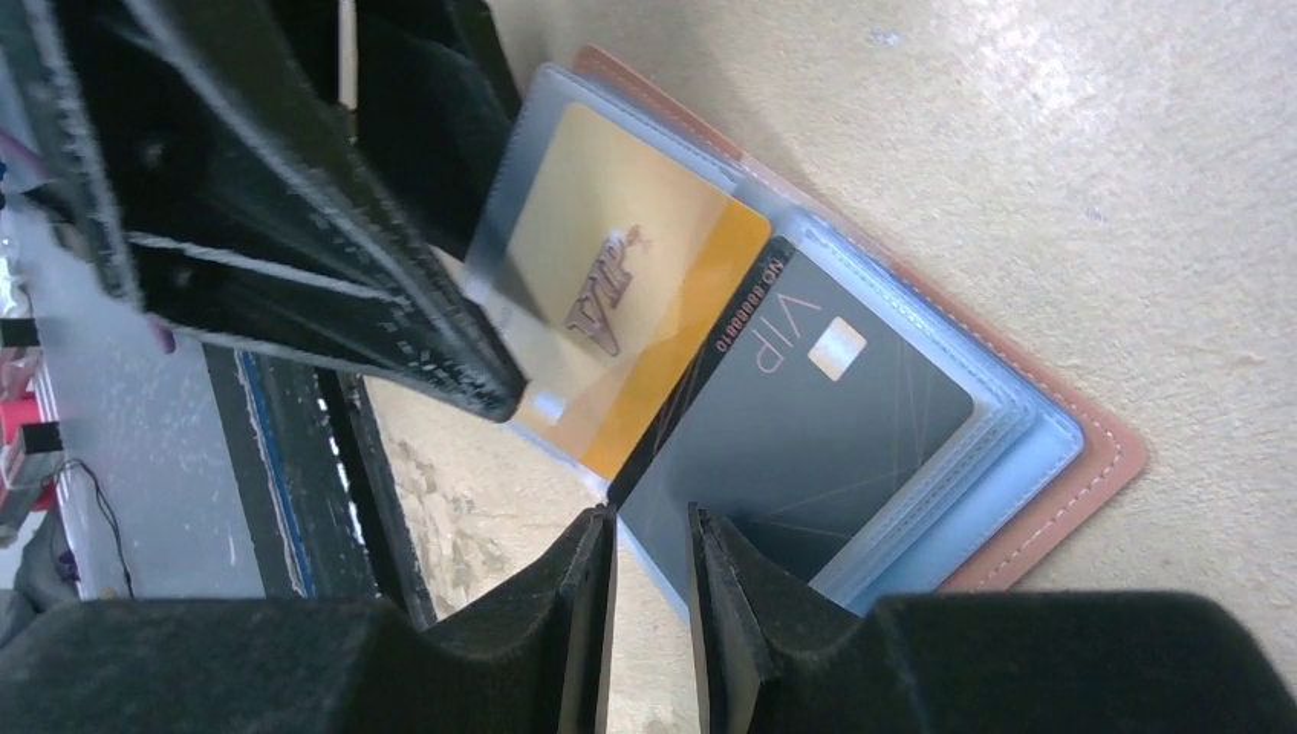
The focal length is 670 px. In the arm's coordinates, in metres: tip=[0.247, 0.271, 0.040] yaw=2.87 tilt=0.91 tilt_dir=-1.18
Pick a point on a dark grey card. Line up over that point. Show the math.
Dark grey card: pixel (826, 409)
Spot straight below the gripper: (726, 507)
Offset right in the image ~ 0.034 m
Offset up in the image ~ 0.029 m
Image right, in the arm's axes = (cos(yaw), sin(yaw)) = (cos(2.87), sin(2.87)) = (-0.963, 0.268)
Image up, in the arm's axes = (-sin(yaw), cos(yaw)) = (-0.268, -0.963)
Move = offset right * image right + offset up * image up = 0.034 * (-0.963, 0.268) + 0.029 * (-0.268, -0.963) = (-0.041, -0.019) m
New position = tip + move = (0.247, 0.271) + (-0.041, -0.019) = (0.206, 0.252) m
Length of the move = sqrt((-0.041)**2 + (-0.019)**2) = 0.045 m
Lined up before the move (within 0.02 m)? 0.045 >= 0.02, so no
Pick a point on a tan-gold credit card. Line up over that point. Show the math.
Tan-gold credit card: pixel (637, 243)
Spot straight below the gripper: (726, 507)
Offset right in the image ~ -0.010 m
Offset up in the image ~ 0.066 m
Image right, in the arm's axes = (cos(yaw), sin(yaw)) = (cos(2.87), sin(2.87)) = (-0.963, 0.268)
Image up, in the arm's axes = (-sin(yaw), cos(yaw)) = (-0.268, -0.963)
Move = offset right * image right + offset up * image up = -0.010 * (-0.963, 0.268) + 0.066 * (-0.268, -0.963) = (-0.008, -0.066) m
New position = tip + move = (0.247, 0.271) + (-0.008, -0.066) = (0.239, 0.205) m
Length of the move = sqrt((-0.008)**2 + (-0.066)**2) = 0.066 m
Lined up before the move (within 0.02 m)? 0.066 >= 0.02, so no
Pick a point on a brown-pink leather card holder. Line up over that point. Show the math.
Brown-pink leather card holder: pixel (1105, 467)
Spot straight below the gripper: (726, 507)
Offset right in the image ~ 0.081 m
Offset up in the image ~ 0.021 m
Image right, in the arm's axes = (cos(yaw), sin(yaw)) = (cos(2.87), sin(2.87)) = (-0.963, 0.268)
Image up, in the arm's axes = (-sin(yaw), cos(yaw)) = (-0.268, -0.963)
Move = offset right * image right + offset up * image up = 0.081 * (-0.963, 0.268) + 0.021 * (-0.268, -0.963) = (-0.084, 0.001) m
New position = tip + move = (0.247, 0.271) + (-0.084, 0.001) = (0.163, 0.272) m
Length of the move = sqrt((-0.084)**2 + 0.001**2) = 0.084 m
Lined up before the move (within 0.02 m)? 0.084 >= 0.02, so no
